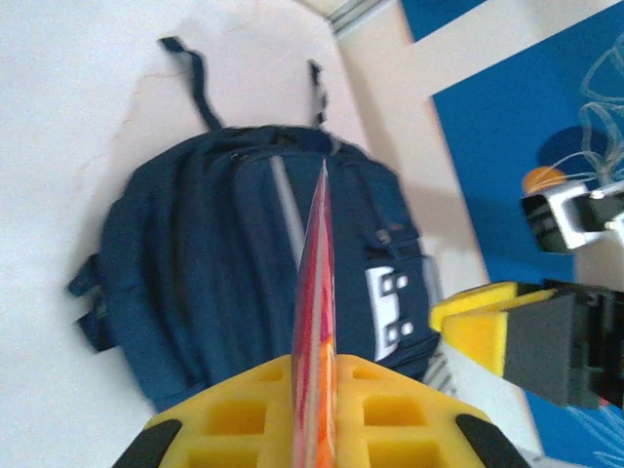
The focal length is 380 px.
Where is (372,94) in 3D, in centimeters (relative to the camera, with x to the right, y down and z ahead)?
(12.6, -28.9, 80.4)

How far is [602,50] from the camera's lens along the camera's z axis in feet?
1.927

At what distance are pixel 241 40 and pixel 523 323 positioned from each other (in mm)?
500

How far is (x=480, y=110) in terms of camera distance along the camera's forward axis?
69.1 centimetres

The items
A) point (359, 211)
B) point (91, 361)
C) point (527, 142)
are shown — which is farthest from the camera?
point (527, 142)

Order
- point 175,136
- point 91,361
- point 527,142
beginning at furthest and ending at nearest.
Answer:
point 527,142 > point 175,136 > point 91,361

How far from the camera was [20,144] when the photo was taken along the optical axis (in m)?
0.279

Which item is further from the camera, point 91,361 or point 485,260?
point 485,260

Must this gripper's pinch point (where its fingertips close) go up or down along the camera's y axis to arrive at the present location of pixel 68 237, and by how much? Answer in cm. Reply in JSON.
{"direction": "up", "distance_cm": 3.0}

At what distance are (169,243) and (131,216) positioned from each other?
1.28 inches

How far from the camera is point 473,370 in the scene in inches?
29.03

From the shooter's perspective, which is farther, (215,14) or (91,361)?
(215,14)

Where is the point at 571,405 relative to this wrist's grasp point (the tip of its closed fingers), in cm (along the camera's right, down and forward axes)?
(13.5, 5.7, 10.7)

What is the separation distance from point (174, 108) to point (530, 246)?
60.8cm

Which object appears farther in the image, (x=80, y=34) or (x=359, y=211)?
(x=359, y=211)

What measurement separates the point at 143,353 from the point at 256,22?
501 millimetres

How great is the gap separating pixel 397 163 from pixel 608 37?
380 mm

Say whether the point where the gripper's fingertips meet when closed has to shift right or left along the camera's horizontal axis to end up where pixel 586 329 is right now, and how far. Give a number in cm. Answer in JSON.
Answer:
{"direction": "right", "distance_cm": 14.5}

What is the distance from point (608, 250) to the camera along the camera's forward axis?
229 mm

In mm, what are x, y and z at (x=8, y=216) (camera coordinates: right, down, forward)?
(-210, -10, 261)

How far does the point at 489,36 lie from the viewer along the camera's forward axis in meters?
0.672

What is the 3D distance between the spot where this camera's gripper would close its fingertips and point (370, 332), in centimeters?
34.0

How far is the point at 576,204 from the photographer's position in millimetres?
226

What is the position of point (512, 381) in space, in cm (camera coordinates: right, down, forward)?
(10.5, 7.9, 20.0)

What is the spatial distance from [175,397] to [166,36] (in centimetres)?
37.1

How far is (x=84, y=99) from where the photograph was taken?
32.7 centimetres

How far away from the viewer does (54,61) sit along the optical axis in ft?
1.037
